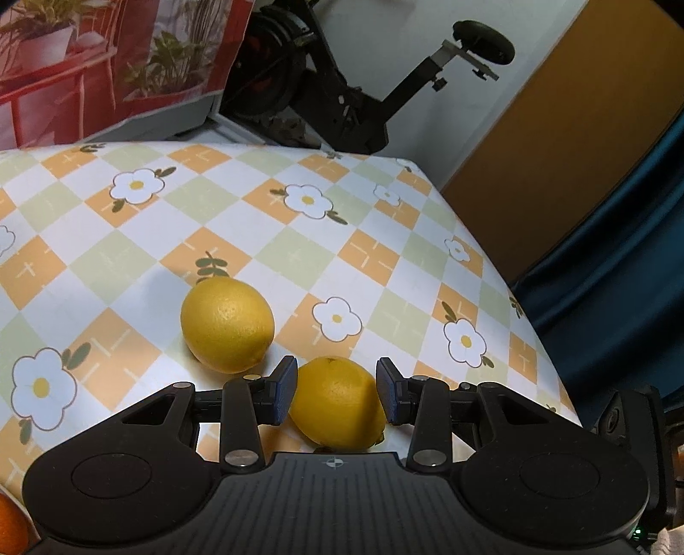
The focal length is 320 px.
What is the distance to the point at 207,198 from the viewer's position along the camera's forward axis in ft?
0.893

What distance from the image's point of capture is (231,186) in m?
0.294

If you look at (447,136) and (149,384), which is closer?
(149,384)

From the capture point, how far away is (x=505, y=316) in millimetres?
347

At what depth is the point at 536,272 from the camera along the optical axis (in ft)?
2.380

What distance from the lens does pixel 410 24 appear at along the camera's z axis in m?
0.885

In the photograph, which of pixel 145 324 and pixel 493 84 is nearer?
pixel 145 324

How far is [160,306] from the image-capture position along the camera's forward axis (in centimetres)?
19.8

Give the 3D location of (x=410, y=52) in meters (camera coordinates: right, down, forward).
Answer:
(0.287, -0.912, 0.960)

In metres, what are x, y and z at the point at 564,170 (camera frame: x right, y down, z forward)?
(0.524, -0.270, 0.557)

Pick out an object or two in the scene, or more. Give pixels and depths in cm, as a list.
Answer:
- exercise bike (359, 94): 84.9 cm

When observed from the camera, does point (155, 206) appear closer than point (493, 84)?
Yes

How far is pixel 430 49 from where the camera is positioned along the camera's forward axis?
924 mm

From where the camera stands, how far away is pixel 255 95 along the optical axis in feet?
3.460

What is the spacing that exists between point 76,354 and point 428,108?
1316 mm

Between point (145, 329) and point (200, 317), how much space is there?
57mm

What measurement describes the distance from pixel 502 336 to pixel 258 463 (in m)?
0.333

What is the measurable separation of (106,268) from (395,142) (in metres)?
1.272
